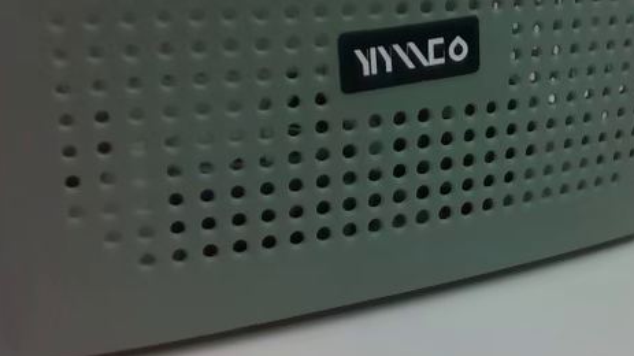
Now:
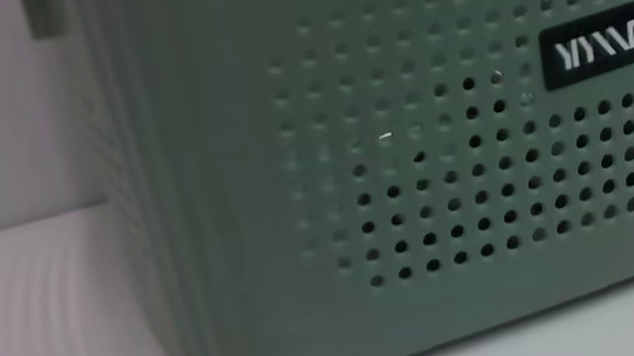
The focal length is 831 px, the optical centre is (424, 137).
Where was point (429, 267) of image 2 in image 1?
[205, 252]
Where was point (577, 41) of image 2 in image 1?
[376, 50]
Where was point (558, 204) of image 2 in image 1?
[346, 206]
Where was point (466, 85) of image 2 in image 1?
[259, 75]
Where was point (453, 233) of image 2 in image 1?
[235, 221]
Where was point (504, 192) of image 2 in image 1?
[291, 186]
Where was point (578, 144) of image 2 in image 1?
[371, 150]
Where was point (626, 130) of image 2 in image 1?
[420, 144]
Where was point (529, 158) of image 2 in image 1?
[319, 156]
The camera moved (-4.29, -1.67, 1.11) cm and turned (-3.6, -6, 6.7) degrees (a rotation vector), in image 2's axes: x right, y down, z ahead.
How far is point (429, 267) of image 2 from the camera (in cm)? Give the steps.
In image 1: (205, 252)
Lens distortion: small
Without the rotation = (205, 252) rotated by (3.6, 6, -6.7) degrees = (308, 216)
Disparity in x = 308 - 429 = -121 px
Pixels from centre = 308 - 424 = -116 px
Depth = (focal length · move right - pixels from centre · move ahead) / disparity = (831 · (-4.29) - (-116) · 1.11) / (-121) = (-3564.99 - (-128.76)) / (-121) = -3436.23 / (-121) = 28.4 cm
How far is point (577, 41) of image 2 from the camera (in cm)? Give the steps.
In image 1: (376, 50)
Lens distortion: small
Without the rotation = (376, 50) rotated by (3.6, 6, -6.7) degrees = (450, -2)
Disparity in x = 450 - 577 = -127 px
Pixels from centre = 450 - 424 = 26 px
Depth = (focal length · move right - pixels from centre · move ahead) / disparity = (831 · (-4.29) - 26 · 1.11) / (-127) = (-3564.99 - 28.86) / (-127) = -3593.85 / (-127) = 28.3 cm
